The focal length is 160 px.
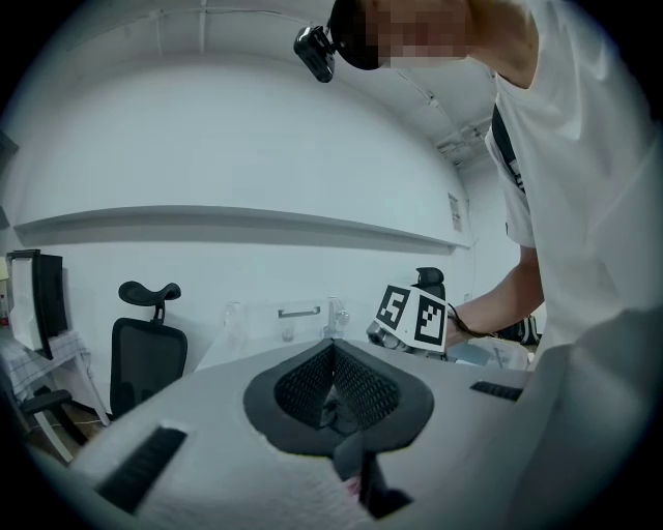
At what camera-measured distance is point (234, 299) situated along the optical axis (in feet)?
2.666

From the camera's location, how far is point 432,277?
122.3cm

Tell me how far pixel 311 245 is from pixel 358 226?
1.225 feet

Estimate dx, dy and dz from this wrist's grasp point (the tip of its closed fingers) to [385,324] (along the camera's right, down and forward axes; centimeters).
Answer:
(6.8, 2.4, 8.3)

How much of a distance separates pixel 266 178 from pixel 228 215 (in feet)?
0.996

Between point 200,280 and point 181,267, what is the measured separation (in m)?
0.131

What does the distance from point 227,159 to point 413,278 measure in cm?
175.4

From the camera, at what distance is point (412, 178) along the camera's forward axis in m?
1.319

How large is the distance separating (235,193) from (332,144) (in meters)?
0.748

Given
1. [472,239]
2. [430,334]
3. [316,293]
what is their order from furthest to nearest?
[472,239] > [316,293] > [430,334]

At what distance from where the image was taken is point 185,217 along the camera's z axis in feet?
2.277

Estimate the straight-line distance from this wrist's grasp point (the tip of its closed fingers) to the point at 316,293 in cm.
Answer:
92.9

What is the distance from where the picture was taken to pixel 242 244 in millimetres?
847

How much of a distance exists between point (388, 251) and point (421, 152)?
1.343 m

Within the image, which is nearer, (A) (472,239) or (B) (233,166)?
(B) (233,166)

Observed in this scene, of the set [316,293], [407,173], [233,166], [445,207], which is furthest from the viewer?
[445,207]

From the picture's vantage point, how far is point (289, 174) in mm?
825

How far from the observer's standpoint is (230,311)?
78.5cm

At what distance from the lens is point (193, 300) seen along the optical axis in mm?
706

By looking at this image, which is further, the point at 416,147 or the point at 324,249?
the point at 416,147

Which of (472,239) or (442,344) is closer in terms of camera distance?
(442,344)

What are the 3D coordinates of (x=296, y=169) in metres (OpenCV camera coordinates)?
(-0.185, -0.581, 0.844)

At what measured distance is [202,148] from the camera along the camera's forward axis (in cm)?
60.3

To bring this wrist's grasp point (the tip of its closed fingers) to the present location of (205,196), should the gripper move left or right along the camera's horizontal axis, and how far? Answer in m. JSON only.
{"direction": "left", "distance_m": 0.618}

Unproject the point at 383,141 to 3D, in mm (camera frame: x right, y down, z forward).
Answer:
(518, -1160, 1186)

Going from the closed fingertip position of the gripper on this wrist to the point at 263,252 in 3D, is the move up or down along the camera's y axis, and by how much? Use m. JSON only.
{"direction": "up", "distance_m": 0.138}

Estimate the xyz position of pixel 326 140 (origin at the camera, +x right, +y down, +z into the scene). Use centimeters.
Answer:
(-0.7, -89.3, 93.8)
